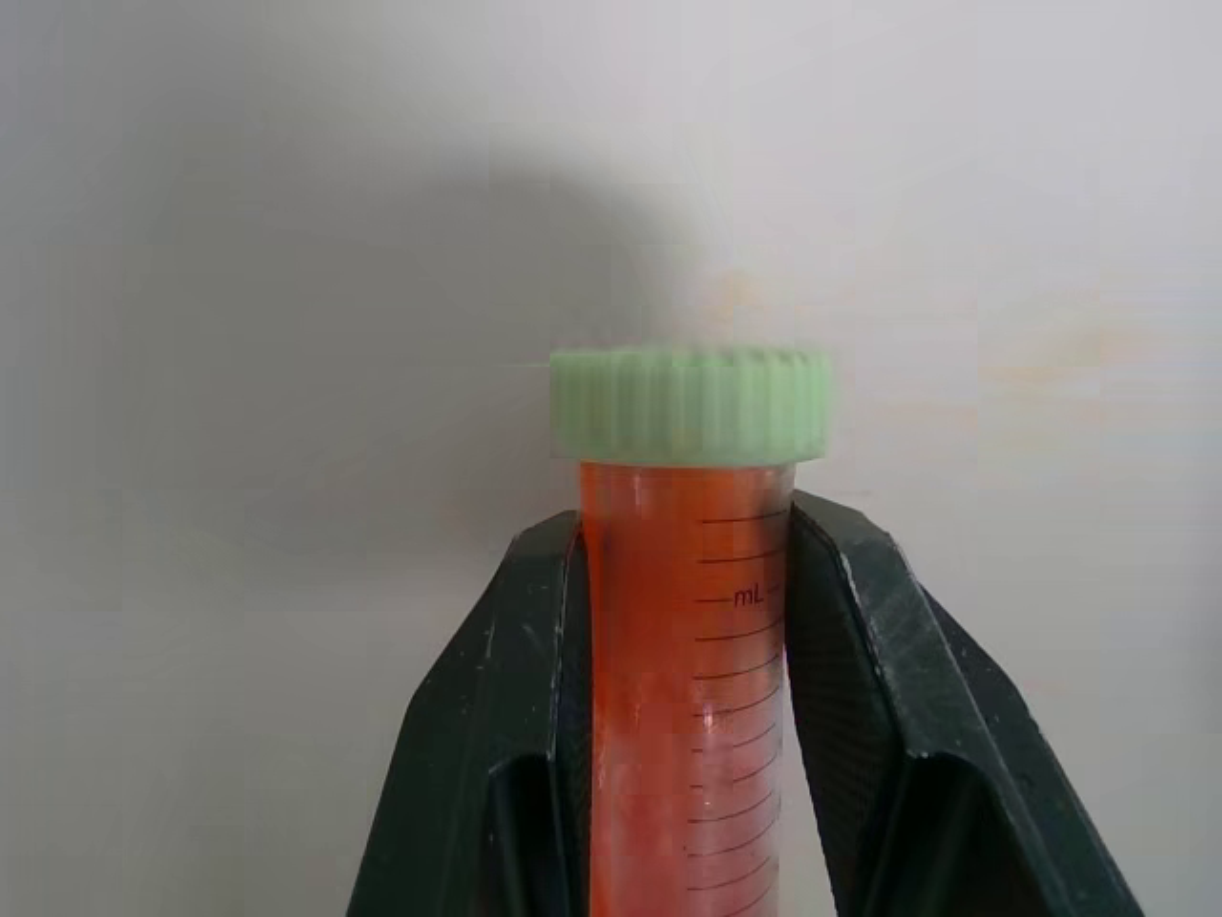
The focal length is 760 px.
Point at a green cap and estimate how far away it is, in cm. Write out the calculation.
Pixel: (739, 405)
Opposite edges: (552, 407), (827, 407)
Apparent size = 827 - 552 = 275 px
Physical size: about 3.1 cm
Depth = focal length * physical size / apparent size = 760 * 3.1 / 275 = 8.6 cm
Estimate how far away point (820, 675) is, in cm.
7.7
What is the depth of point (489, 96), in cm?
10.6
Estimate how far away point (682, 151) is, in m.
0.111
